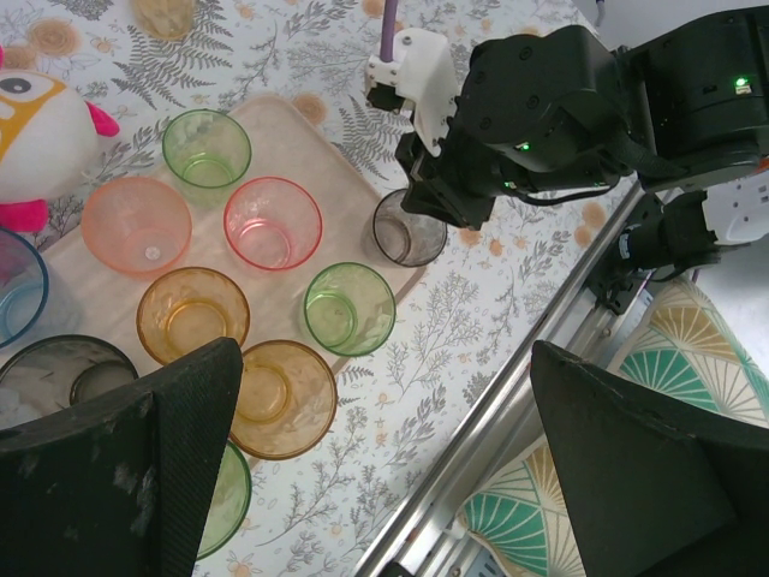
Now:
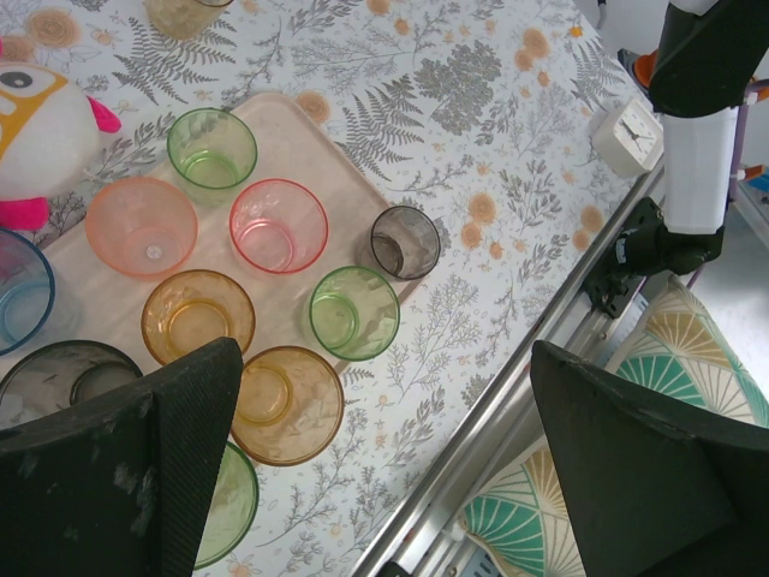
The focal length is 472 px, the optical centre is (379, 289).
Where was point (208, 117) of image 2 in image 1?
[203, 118]
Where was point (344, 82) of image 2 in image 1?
[340, 83]
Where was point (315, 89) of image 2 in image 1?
[311, 91]
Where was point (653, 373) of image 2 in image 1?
[657, 367]
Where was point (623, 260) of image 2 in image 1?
[626, 255]
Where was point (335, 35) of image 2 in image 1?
[331, 38]
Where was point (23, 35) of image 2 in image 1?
[25, 45]
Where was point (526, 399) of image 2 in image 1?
[529, 397]
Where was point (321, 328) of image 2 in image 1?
[319, 327]
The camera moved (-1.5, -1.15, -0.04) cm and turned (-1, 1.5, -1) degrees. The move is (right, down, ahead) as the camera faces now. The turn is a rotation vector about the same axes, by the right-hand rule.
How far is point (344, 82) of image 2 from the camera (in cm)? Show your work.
In image 1: (340, 83)
Lens distortion: small
With the camera's turn undone = (340, 83) rotated by (1, -1.5, 1) degrees = (331, 72)
Parallax in x = 331 - 344 = -13 px
Pixels from centre = 331 - 379 = -48 px
Depth = (focal length × move right - pixels from centre × move ahead) / parallax = (472 × (-1.5) - (-48) × (-0.04)) / (-13) = (-708 - 1.92) / (-13) = -709.92 / (-13) = 54.6 cm
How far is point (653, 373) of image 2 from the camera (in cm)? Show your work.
In image 1: (657, 367)
Lens distortion: small
With the camera's turn undone = (657, 367) rotated by (1, -1.5, 1) degrees = (639, 362)
Parallax in x = 639 - 653 = -14 px
Pixels from centre = 639 - 379 = 260 px
Depth = (focal length × move right - pixels from centre × move ahead) / parallax = (472 × (-1.5) - 260 × (-0.04)) / (-14) = (-708 - (-10.4)) / (-14) = -697.6 / (-14) = 49.8 cm
